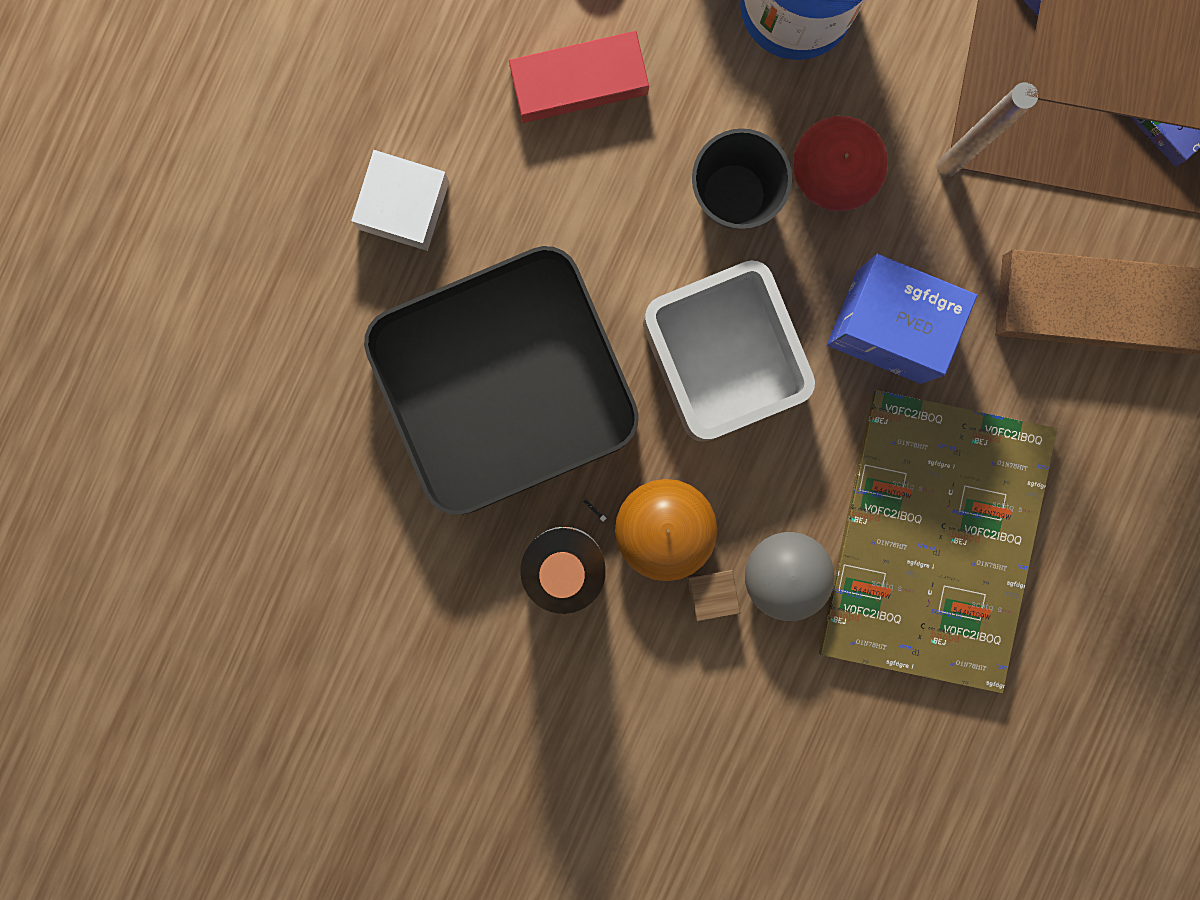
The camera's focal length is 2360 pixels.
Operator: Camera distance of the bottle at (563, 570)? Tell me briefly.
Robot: About 1.56 m from the camera.
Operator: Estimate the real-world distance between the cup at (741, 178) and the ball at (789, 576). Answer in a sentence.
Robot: My estimate is 0.31 m.
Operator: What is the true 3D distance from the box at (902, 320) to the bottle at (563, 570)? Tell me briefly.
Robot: approx 0.32 m
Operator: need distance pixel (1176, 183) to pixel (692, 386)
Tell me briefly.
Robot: Looks like 0.40 m.
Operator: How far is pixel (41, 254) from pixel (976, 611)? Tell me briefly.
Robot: Estimated: 0.76 m.
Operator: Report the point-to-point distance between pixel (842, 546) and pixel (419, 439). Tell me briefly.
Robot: roughly 0.33 m
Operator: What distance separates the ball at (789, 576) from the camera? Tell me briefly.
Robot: About 1.73 m from the camera.
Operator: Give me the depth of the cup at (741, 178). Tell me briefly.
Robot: Somewhere near 1.80 m.
